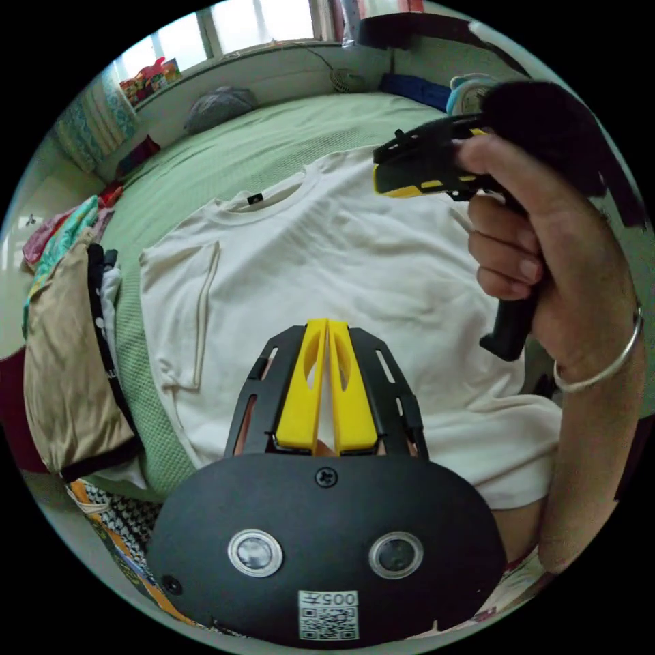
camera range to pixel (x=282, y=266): 21.6 centimetres
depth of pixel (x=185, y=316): 20.1 centimetres
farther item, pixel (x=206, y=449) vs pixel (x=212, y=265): pixel (x=212, y=265)
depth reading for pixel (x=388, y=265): 21.3 centimetres
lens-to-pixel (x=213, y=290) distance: 20.9 centimetres
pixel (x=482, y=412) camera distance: 16.9 centimetres
